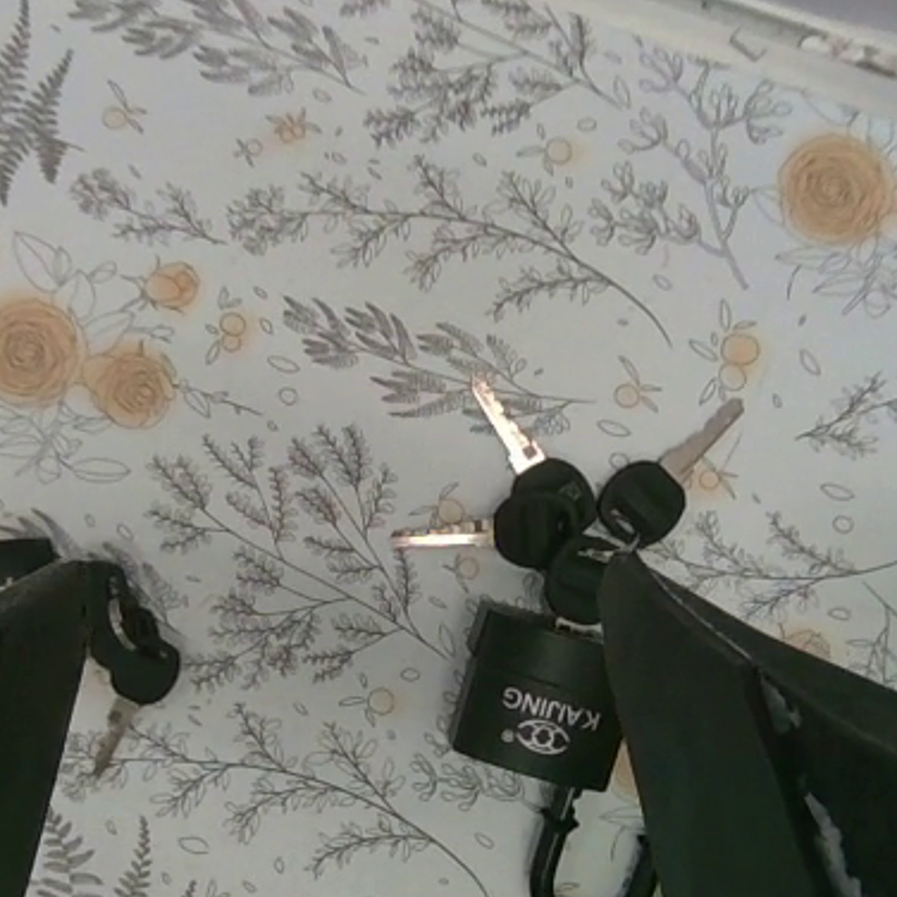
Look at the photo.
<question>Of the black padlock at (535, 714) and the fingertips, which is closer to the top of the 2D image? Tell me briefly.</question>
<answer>The fingertips are nearer the top of the 2D image than the black padlock at (535, 714).</answer>
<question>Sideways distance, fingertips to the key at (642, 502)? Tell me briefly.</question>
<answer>Measured sideways from the fingers, the position of the key at (642, 502) is 98mm right.</answer>
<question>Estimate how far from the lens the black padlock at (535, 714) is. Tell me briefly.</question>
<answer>From the lens, the black padlock at (535, 714) is about 294mm away.</answer>
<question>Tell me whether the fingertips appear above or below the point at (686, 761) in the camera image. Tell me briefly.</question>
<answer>In the camera image, the fingertips are above the point at (686, 761).</answer>
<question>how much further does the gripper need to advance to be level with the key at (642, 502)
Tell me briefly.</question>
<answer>The gripper's remaining advance to be level with the key at (642, 502) is 112mm.</answer>
